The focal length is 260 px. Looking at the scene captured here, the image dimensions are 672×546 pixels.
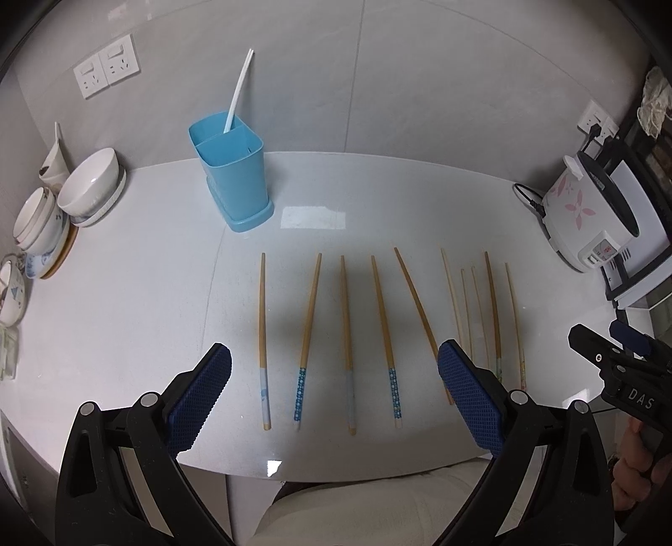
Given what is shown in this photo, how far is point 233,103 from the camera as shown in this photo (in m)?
0.309

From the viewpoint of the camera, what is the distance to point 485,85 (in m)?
0.297

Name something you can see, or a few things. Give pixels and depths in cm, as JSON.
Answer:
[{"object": "blue two-compartment utensil holder", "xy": [231, 177], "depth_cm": 27.8}, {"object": "white table", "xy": [126, 294], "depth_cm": 31.4}]

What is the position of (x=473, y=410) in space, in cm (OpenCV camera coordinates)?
(5.0, 4.8, 7.2)

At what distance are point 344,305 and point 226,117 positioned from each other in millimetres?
346

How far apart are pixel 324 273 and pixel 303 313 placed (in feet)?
0.209

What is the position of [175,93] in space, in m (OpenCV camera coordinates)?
(-0.282, -0.327, 0.307)

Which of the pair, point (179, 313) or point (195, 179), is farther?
point (195, 179)

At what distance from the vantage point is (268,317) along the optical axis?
31.8 centimetres

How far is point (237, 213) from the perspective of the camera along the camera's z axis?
342mm

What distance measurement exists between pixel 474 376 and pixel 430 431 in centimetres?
25.4

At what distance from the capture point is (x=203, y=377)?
7.7 centimetres

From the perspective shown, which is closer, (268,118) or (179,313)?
(179,313)

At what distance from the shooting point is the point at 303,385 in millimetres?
282

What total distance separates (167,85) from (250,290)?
406 mm

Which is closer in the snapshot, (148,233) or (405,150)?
(148,233)

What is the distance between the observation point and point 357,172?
1.475 ft

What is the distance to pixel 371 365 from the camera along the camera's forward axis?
298 millimetres
